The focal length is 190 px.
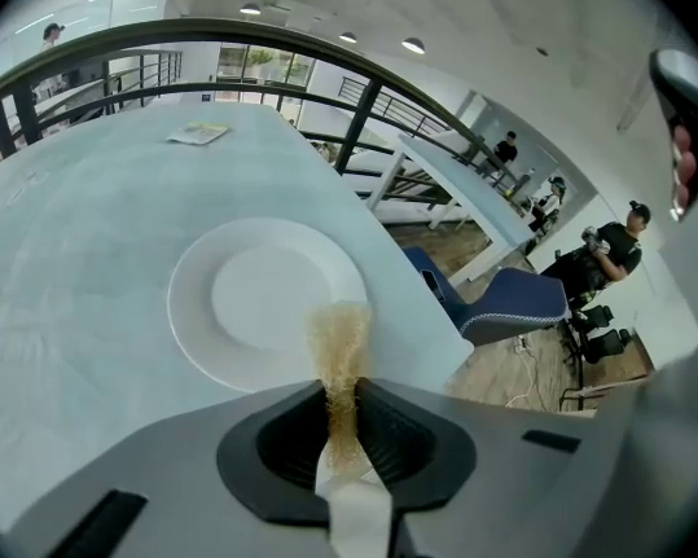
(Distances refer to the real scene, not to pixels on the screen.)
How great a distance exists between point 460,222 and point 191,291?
113.52 inches

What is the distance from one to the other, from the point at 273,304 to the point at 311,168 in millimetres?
239

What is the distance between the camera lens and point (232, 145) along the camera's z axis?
0.249 metres

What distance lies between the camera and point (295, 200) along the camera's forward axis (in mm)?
222

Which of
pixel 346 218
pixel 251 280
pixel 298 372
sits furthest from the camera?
pixel 346 218

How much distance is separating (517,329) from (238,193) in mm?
579

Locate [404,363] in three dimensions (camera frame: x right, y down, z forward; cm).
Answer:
(4.8, 7.2, 15.6)

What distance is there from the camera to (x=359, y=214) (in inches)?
10.01

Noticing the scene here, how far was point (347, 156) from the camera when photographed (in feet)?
3.217

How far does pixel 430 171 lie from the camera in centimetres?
82.9

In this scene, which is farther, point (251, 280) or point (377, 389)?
point (251, 280)

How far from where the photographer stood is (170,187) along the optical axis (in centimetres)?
15.9

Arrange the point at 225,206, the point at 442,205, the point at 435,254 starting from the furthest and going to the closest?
the point at 442,205
the point at 435,254
the point at 225,206

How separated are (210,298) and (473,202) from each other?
0.932 m

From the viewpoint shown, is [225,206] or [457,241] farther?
[457,241]

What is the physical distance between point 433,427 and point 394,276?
0.544 feet

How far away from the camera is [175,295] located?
10.3cm

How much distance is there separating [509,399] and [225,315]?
6.830ft

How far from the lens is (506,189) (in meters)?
2.553

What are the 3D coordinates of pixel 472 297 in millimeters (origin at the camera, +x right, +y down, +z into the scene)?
(1221, 171, 1762)

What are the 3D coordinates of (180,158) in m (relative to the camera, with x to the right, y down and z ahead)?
(-0.228, -0.170, 0.191)

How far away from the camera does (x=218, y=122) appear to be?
287 millimetres

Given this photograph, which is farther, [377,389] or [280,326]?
[280,326]
